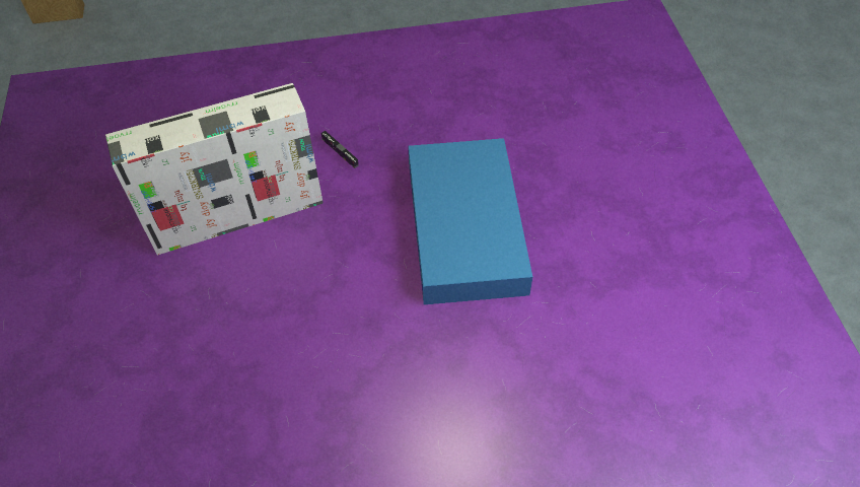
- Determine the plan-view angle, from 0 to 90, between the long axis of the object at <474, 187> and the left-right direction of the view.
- approx. 85°
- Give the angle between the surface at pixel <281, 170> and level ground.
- approx. 90°
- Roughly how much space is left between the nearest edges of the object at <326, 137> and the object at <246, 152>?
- approx. 5.7 cm
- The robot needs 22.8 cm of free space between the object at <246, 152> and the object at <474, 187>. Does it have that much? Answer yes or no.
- no
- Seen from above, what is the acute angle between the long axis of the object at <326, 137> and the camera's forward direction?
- approx. 40°
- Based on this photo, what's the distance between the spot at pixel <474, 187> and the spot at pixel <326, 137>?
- approx. 25.8 cm
